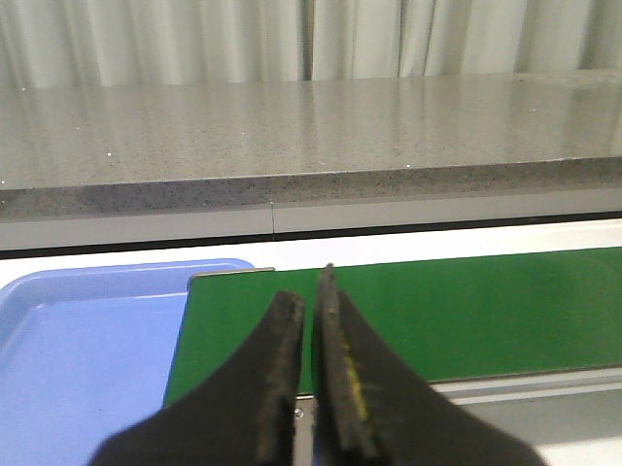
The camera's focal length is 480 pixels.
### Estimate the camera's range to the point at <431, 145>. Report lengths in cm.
approx. 69.8 centimetres

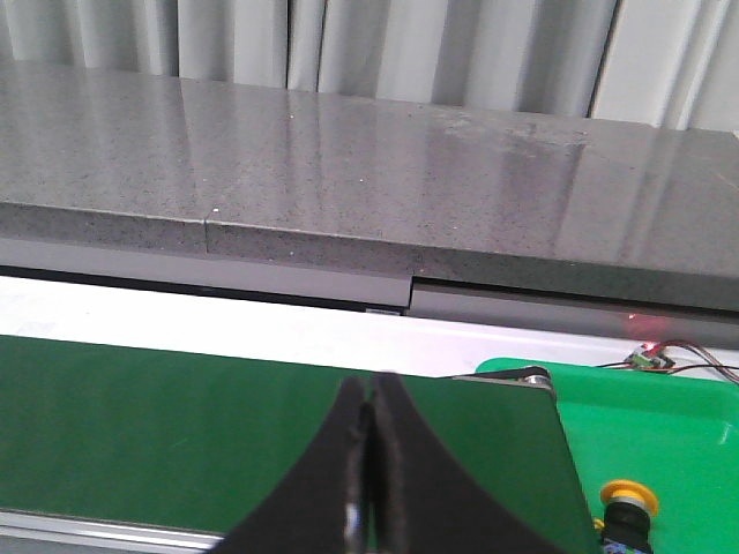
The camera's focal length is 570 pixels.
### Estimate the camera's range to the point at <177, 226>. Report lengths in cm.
approx. 58.7 centimetres

